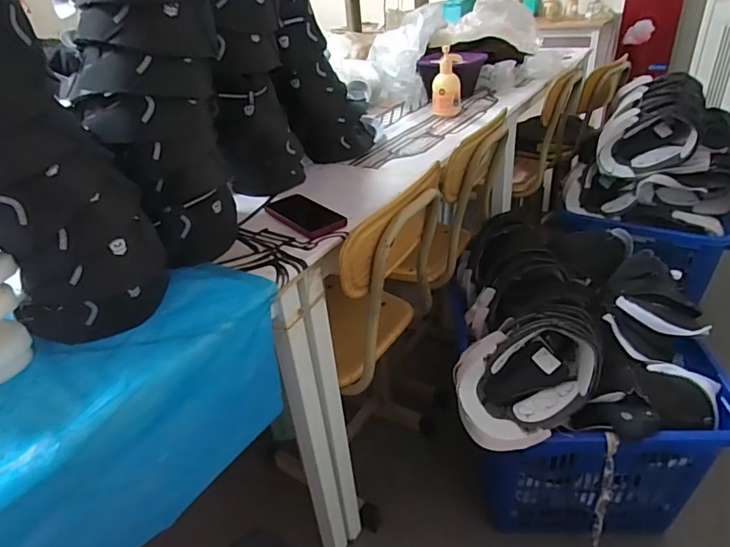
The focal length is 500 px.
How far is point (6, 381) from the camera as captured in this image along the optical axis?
0.553 metres

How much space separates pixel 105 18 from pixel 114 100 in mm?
92

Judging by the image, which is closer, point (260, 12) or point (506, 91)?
point (260, 12)

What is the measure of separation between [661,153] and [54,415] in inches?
59.34

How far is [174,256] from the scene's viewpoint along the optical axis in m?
0.730

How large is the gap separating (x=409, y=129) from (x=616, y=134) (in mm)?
606

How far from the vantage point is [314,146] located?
41.24 inches

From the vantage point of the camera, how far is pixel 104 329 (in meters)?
0.616

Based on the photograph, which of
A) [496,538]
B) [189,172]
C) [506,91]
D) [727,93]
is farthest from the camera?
[727,93]

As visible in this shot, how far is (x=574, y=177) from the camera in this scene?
1501mm

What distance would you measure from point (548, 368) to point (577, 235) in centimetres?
43.1

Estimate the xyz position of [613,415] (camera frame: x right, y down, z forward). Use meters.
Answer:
(0.432, 0.247, 0.863)

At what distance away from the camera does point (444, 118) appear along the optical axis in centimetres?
131.7

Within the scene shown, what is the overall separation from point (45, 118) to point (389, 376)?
1073 mm

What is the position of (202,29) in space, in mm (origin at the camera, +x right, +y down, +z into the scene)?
(-204, -305, 624)

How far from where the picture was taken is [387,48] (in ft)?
4.608

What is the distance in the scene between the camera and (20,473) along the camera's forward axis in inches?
17.86

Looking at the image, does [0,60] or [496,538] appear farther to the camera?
[496,538]

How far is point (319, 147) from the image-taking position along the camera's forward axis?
3.466ft

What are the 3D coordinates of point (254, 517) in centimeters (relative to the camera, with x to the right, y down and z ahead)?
(-23.8, 52.7, 107.5)

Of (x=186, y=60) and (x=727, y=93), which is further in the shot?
(x=727, y=93)

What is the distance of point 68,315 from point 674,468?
1.038 metres

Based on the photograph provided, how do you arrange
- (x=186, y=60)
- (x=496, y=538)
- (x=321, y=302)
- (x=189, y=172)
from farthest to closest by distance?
(x=496, y=538) → (x=321, y=302) → (x=189, y=172) → (x=186, y=60)
